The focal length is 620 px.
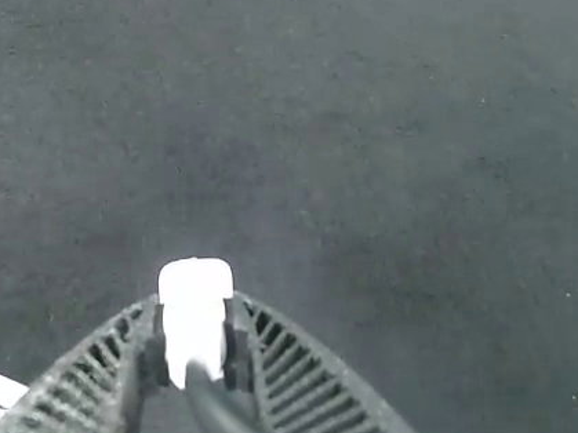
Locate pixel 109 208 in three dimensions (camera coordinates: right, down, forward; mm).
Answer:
(-71, -3, 243)

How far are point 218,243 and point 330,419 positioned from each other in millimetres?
154

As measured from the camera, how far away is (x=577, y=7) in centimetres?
29.8

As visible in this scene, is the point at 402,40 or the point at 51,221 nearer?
the point at 51,221

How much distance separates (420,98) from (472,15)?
5.0cm

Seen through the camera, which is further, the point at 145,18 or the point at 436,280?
the point at 145,18

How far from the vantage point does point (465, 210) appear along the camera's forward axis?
0.258 metres

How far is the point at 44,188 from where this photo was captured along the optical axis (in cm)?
24.3

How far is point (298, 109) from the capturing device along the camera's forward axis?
26.7 cm

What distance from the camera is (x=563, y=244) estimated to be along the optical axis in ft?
0.846

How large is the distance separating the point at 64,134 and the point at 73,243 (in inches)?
1.88

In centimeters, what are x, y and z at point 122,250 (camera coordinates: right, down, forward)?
(-6.5, 1.3, 23.8)

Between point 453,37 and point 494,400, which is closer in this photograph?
point 494,400

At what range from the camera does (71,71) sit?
0.262 metres

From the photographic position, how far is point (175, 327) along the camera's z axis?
0.392 feet

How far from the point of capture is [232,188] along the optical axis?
0.251 metres

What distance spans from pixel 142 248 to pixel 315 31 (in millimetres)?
124

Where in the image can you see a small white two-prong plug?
(193, 302)
